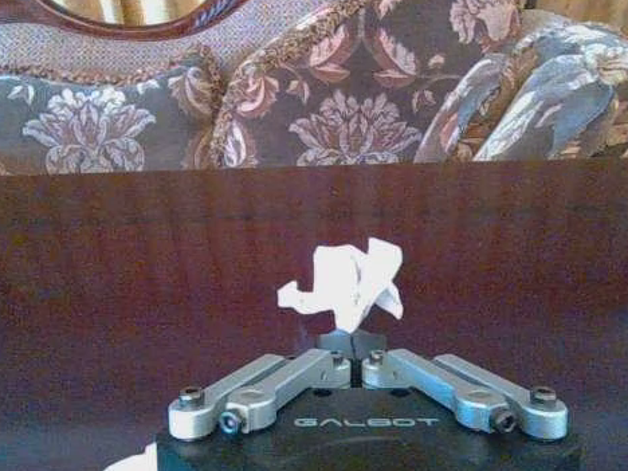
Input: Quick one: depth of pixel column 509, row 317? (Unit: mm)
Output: 243 millimetres.
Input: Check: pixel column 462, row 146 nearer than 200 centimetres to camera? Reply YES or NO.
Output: YES.
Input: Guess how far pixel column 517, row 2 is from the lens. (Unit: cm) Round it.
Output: 119 centimetres.
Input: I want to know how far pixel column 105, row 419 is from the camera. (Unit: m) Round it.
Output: 0.20 metres.
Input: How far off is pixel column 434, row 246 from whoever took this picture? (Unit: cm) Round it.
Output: 29 centimetres.
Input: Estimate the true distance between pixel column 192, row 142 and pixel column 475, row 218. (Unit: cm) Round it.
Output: 110 centimetres.
